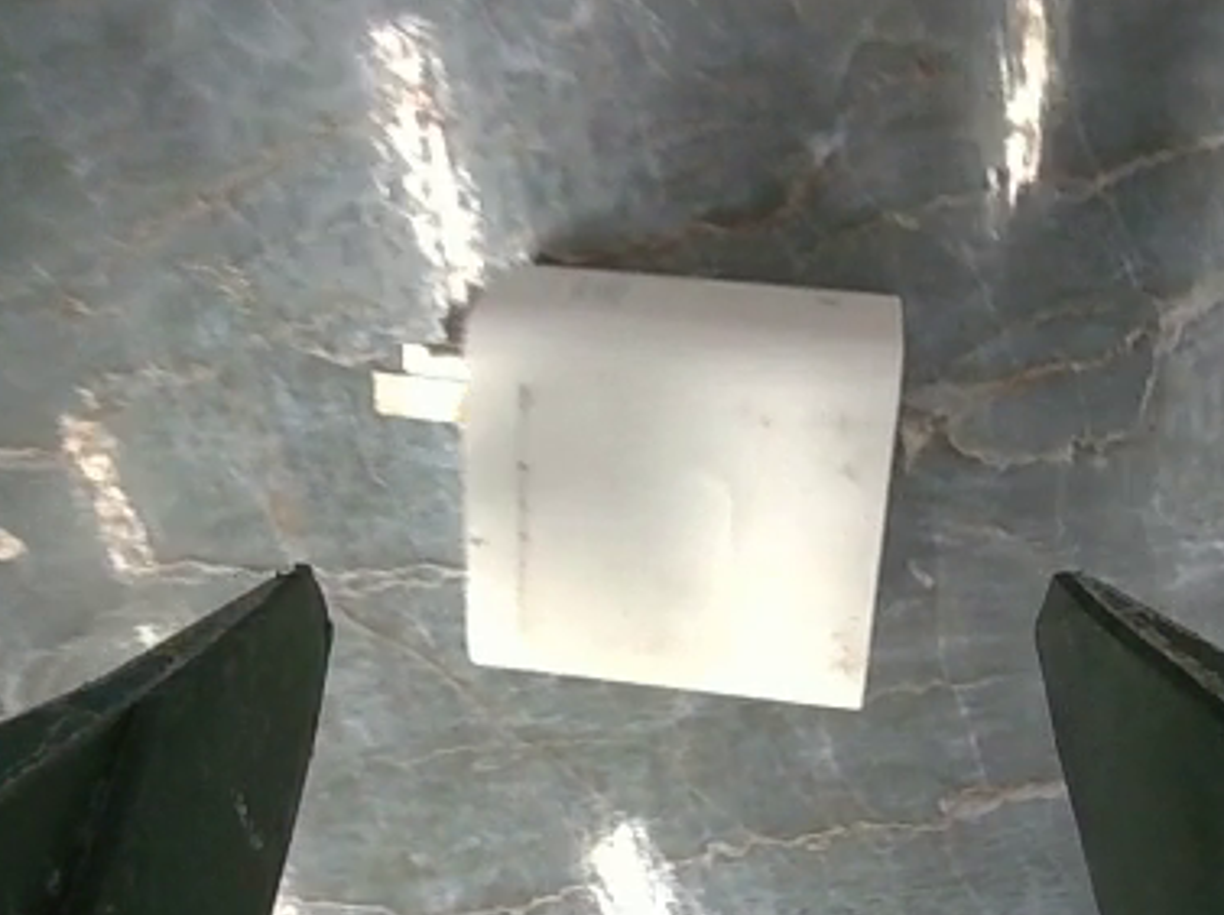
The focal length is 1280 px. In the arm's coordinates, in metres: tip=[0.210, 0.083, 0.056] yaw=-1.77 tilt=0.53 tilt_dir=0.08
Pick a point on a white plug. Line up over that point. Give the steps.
White plug: at (680, 481)
Where the gripper would land: (704, 537)
Gap right in the image ≈ -0.004 m
Gap up in the image ≈ 0.007 m
Image right, in the arm's axes = (cos(yaw), sin(yaw)) = (cos(-1.77), sin(-1.77)) = (-0.198, -0.980)
Image up, in the arm's axes = (-sin(yaw), cos(yaw)) = (0.980, -0.198)
Move = gap right * image right + gap up * image up = -0.004 * (-0.198, -0.980) + 0.007 * (0.980, -0.198) = (0.008, 0.003) m
Goal = tip + move = (0.210, 0.083) + (0.008, 0.003) = (0.218, 0.086) m
Distance to move = sqrt(0.008^2 + 0.003^2) = 0.009 m
Lined up to begin with (within 0.02 m)? 0.009 < 0.02, so yes
